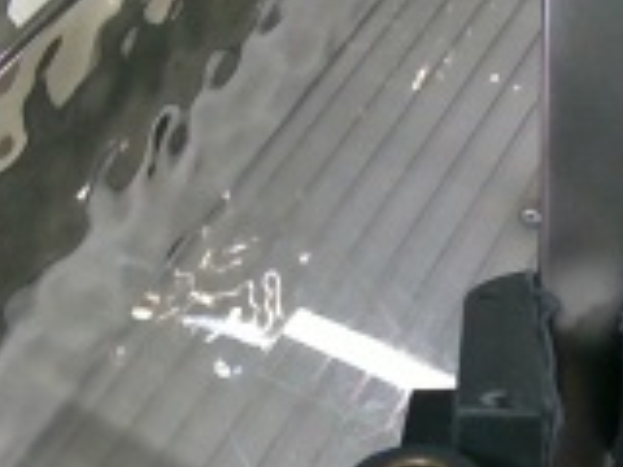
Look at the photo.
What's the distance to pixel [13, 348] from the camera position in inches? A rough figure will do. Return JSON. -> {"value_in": 9}
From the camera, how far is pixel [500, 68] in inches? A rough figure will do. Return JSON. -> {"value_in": 9}
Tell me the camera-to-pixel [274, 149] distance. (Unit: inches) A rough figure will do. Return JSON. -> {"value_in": 9}
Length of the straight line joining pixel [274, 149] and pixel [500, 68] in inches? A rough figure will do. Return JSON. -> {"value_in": 3}
